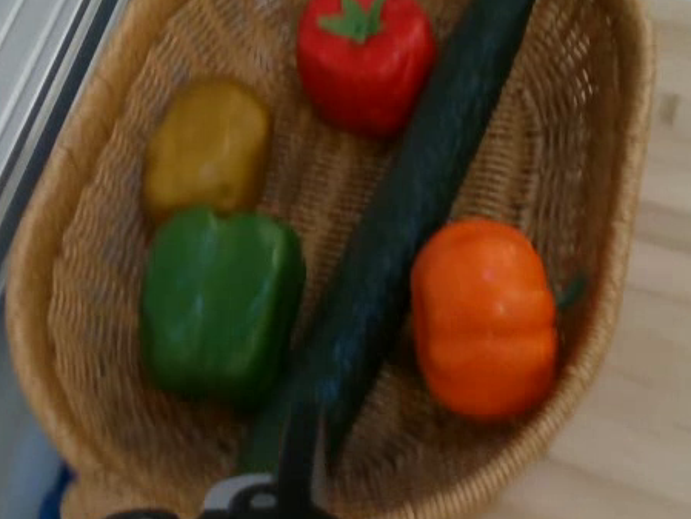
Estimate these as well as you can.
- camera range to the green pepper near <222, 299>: 40.1 cm
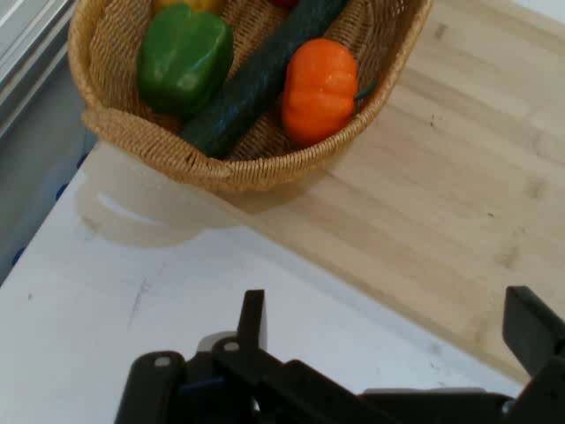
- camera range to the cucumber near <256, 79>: 44.6 cm
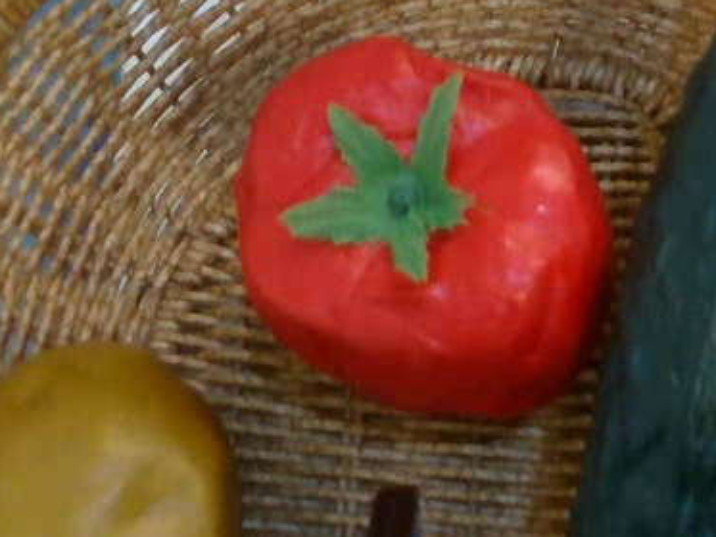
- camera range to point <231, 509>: 23.2 cm
